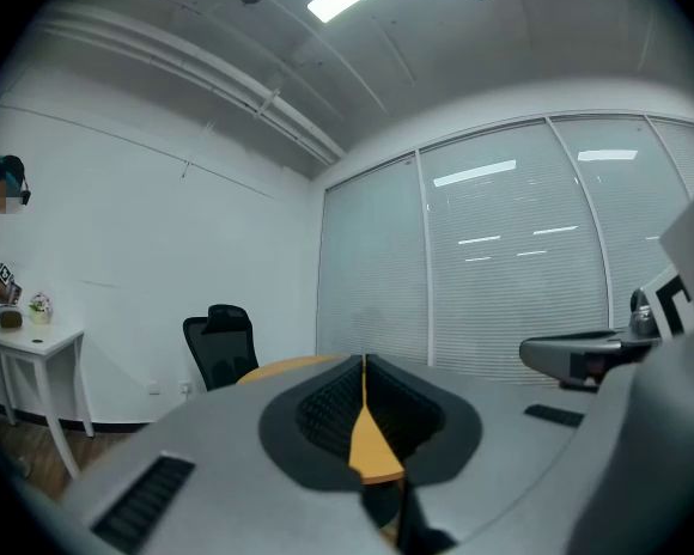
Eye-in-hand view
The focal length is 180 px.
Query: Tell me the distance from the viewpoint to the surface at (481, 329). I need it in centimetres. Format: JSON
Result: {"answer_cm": 83.5}
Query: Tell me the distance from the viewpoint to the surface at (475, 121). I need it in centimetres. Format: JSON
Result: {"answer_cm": 90.6}
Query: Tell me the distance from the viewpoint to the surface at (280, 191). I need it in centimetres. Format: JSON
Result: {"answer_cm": 177.4}
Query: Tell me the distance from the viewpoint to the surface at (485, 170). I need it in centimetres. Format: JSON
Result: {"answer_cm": 88.8}
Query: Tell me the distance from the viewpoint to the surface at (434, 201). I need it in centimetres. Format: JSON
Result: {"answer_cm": 110.9}
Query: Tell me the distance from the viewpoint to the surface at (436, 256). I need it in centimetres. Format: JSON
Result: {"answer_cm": 106.8}
